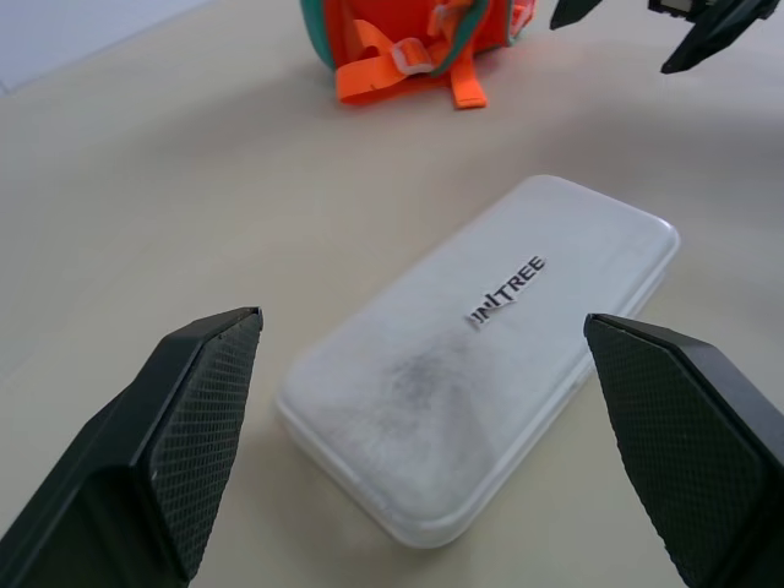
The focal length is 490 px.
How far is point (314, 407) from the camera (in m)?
0.148
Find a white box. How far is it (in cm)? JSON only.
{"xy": [420, 403], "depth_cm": 14.7}
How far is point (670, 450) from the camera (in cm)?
7.2
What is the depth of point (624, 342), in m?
0.089
